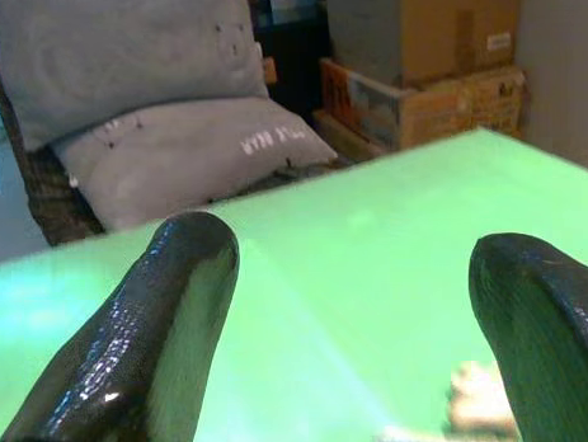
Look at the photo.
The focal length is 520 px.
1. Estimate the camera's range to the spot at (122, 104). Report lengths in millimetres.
829 millimetres.
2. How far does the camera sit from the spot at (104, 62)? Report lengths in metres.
0.803 metres.
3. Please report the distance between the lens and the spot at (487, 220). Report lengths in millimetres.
469 millimetres.
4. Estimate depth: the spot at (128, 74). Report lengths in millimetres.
818 millimetres.
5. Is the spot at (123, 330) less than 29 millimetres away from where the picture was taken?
Nope.
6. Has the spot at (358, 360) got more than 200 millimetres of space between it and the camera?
Yep.
